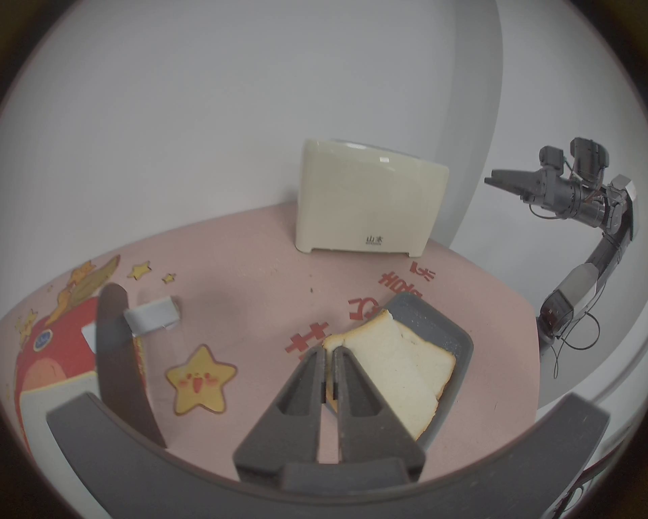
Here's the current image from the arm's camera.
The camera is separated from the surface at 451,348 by 174 mm.
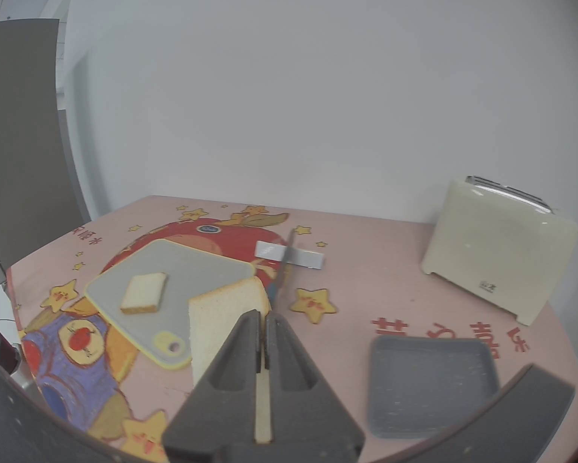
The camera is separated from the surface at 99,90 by 476 mm.
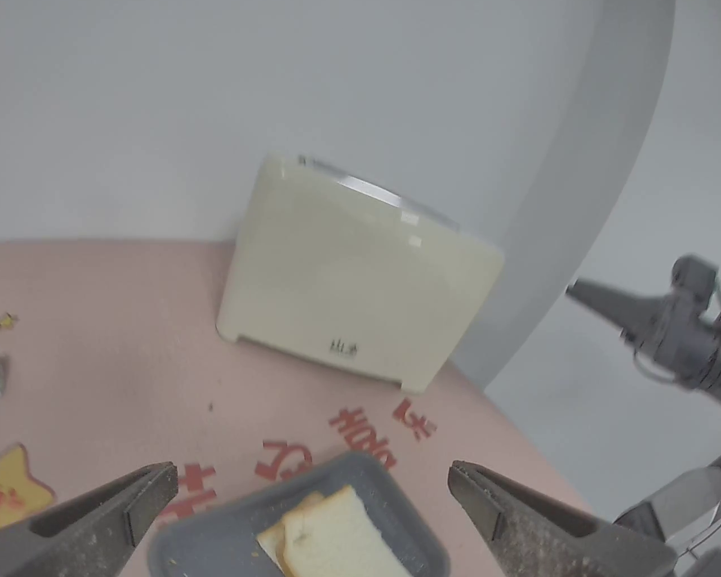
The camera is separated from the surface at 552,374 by 553 mm.
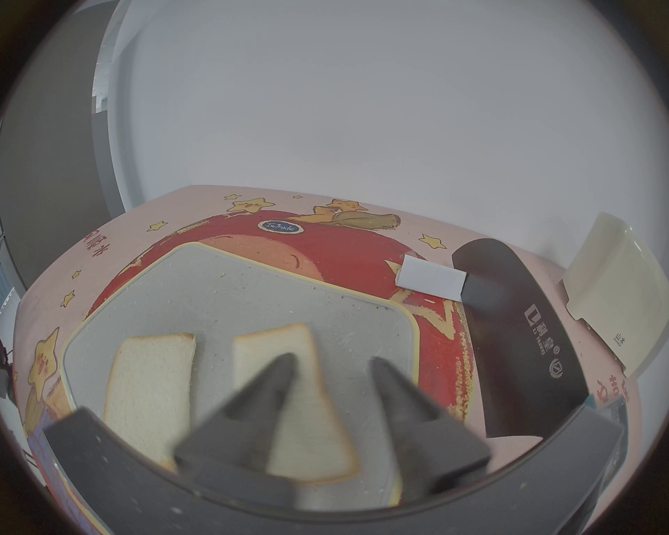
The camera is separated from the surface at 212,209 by 276 mm.
